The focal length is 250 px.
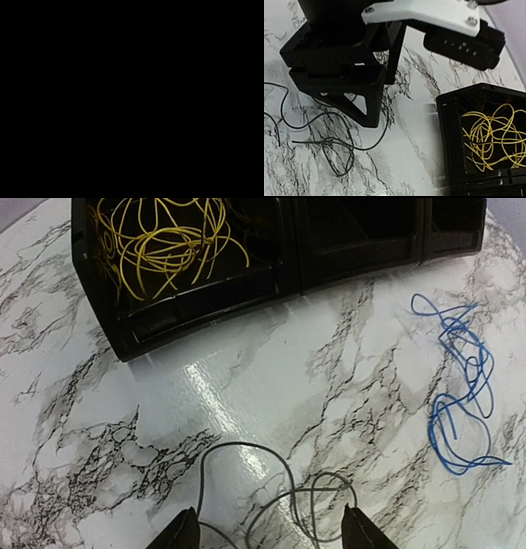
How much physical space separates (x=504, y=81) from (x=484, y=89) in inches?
6.97

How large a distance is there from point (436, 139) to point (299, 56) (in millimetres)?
241

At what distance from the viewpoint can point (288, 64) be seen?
6.30 inches

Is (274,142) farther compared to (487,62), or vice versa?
(274,142)

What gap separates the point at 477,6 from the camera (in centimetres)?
16.1

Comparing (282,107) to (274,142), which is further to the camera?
(282,107)

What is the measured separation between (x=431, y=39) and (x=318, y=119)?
186 millimetres

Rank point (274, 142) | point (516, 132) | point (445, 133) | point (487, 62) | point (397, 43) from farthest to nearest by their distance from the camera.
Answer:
point (516, 132), point (445, 133), point (274, 142), point (397, 43), point (487, 62)

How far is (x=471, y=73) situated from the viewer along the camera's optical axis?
433 mm

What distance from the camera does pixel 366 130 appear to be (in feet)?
1.023

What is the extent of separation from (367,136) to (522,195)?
0.897 feet

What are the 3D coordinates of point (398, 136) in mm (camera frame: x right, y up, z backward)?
(4, -50, -325)

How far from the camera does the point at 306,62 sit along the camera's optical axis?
0.158 meters

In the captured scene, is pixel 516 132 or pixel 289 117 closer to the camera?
pixel 289 117

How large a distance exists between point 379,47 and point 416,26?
1.21 inches

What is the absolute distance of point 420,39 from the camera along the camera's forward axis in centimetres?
42.2

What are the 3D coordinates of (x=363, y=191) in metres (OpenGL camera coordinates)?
(-0.035, -0.107, -0.277)

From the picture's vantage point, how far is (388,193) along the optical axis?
28.7cm

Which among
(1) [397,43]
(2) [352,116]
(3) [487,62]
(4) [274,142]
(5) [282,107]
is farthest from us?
(5) [282,107]

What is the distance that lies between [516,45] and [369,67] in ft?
1.565

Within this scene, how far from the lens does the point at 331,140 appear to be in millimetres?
289

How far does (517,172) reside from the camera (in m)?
0.276

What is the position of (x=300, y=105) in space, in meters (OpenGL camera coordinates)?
(-0.114, -0.008, -0.293)
